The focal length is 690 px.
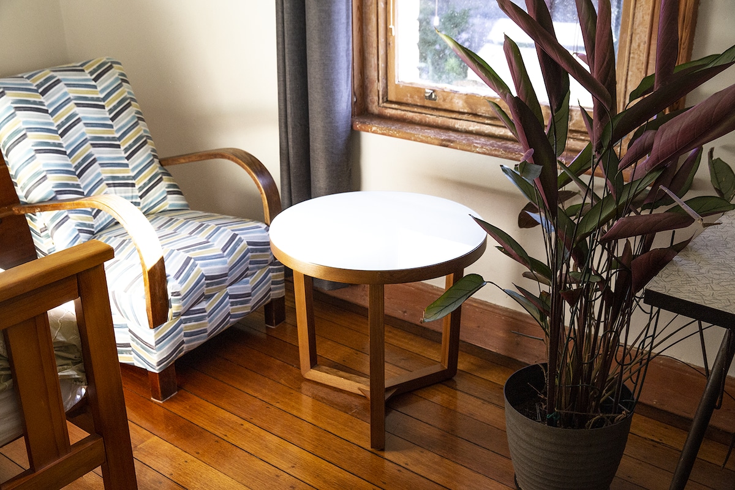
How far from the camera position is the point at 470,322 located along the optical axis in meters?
2.42

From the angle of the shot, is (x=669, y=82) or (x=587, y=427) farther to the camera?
(x=587, y=427)

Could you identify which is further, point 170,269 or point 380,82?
point 380,82

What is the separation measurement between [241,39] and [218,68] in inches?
7.0

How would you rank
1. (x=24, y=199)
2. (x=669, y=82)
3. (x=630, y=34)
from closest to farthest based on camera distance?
(x=669, y=82) → (x=630, y=34) → (x=24, y=199)

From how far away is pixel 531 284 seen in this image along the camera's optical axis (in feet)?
7.36

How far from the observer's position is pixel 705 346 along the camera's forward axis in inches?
75.9

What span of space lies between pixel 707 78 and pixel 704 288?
0.37m

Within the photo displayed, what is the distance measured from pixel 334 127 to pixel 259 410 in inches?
39.2

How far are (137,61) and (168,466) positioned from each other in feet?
6.09

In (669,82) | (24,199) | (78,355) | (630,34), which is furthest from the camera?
(24,199)

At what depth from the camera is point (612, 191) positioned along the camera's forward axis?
53.2 inches

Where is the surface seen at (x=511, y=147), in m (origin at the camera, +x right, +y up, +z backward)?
(0.45, 0.30, -2.14)

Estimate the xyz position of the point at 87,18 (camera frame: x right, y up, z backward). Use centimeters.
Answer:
(-122, 99, -298)

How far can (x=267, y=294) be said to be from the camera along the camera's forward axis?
2.45 m

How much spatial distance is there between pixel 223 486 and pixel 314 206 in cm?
87

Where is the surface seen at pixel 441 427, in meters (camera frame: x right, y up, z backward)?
(0.22, -0.53, -2.01)

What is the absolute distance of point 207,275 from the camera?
214cm

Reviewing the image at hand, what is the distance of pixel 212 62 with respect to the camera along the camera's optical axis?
2.80 m

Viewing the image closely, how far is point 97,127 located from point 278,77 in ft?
2.22

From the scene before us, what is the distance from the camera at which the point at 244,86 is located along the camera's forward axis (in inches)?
108

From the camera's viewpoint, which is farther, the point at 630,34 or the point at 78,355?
the point at 630,34

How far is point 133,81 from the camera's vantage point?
120 inches
